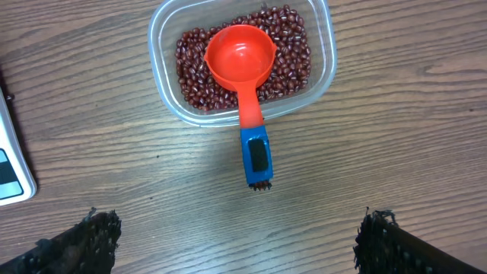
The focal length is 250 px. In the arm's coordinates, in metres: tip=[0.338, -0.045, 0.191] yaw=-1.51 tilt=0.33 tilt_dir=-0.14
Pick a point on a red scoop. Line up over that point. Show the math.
Red scoop: pixel (240, 56)
Spot straight below the gripper: (230, 148)
Offset right in the picture: about 0.008 m
Offset up in the picture: about 0.098 m
Picture right, in the arm's axes = (cos(yaw), sin(yaw)) = (cos(-1.51), sin(-1.51)) = (0.061, -0.998)
Picture up, in the arm's axes = (-sin(yaw), cos(yaw)) = (0.998, 0.061)
Move = offset right * picture right + offset up * picture up = 0.008 * (0.061, -0.998) + 0.098 * (0.998, 0.061) = (0.098, -0.002) m
Goal = tip + move = (0.338, -0.045) + (0.098, -0.002) = (0.436, -0.047) m
Distance to move = sqrt(0.098^2 + (-0.002)^2) = 0.098 m
Lined up before the move (within 0.02 m)? 0.098 >= 0.02, so no
